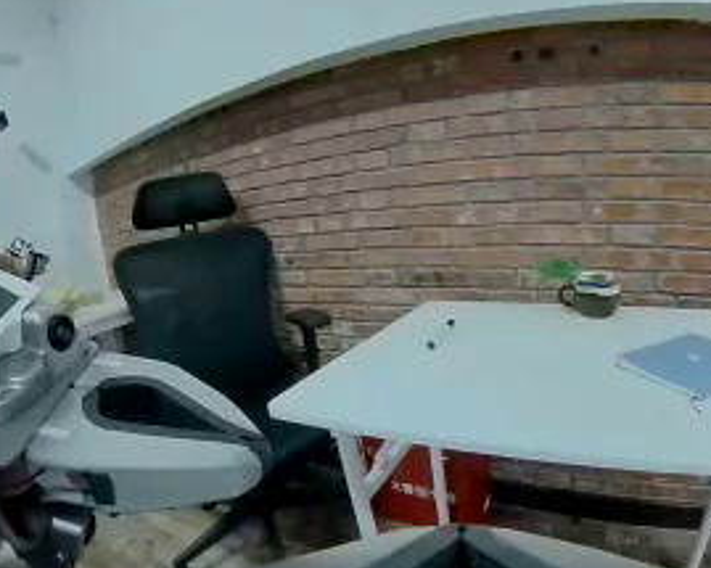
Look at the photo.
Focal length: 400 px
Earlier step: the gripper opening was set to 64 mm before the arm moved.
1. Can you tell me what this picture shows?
A white table with a mug, a marker and a flat blue item stands by a brick wall, with a black office chair and a white robotic arm to the left.
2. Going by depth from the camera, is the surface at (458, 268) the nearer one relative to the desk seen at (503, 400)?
nope
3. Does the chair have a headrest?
Yes, the black chair has a headrest at the top.
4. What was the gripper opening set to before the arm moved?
64 mm.
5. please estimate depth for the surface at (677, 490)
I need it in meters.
0.840
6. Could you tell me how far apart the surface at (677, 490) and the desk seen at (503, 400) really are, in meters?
0.966
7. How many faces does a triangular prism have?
A triangular prism has five faces.
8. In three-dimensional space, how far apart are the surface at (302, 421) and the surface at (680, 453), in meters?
0.460
